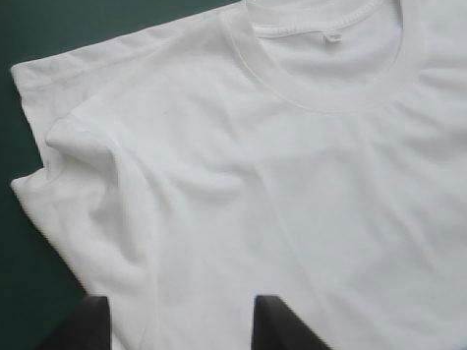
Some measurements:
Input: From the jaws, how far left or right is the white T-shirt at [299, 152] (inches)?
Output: right 3.7
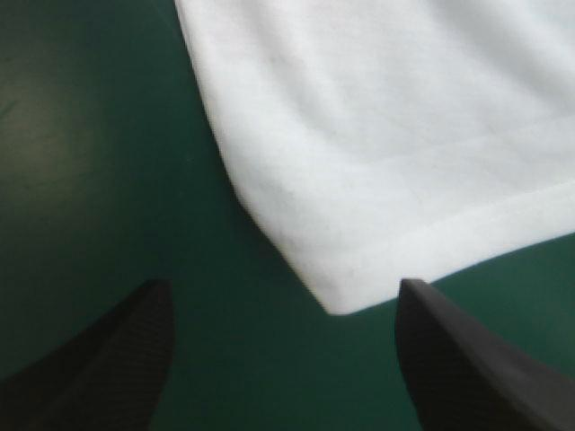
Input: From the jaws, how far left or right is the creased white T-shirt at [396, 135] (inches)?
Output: right 1.5
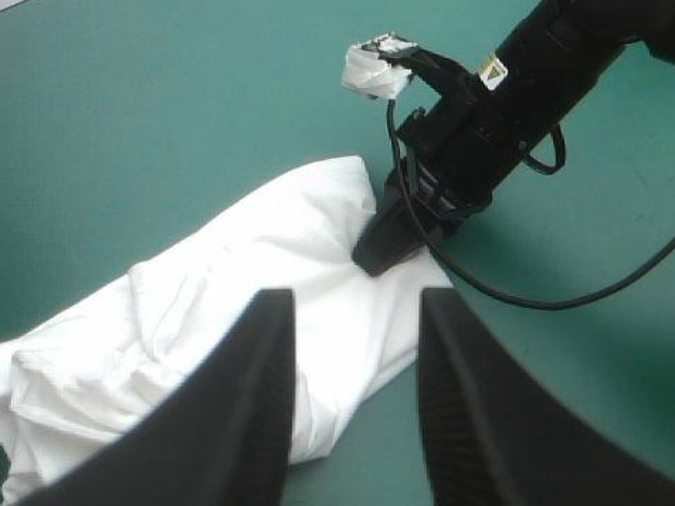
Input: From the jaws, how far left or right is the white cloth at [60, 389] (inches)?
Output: left 6.6
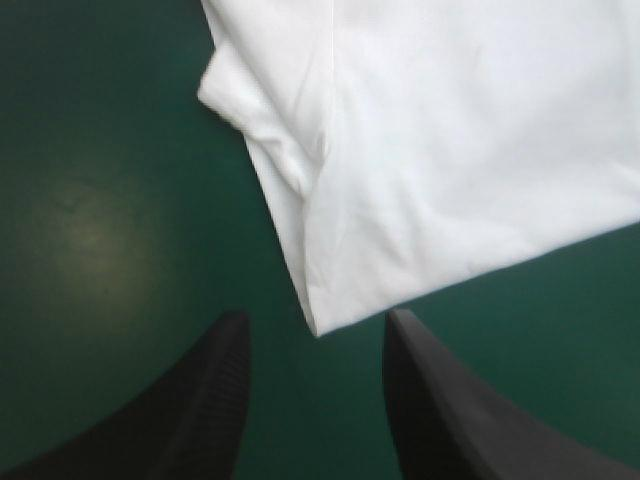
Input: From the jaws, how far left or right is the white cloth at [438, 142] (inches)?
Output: right 2.0
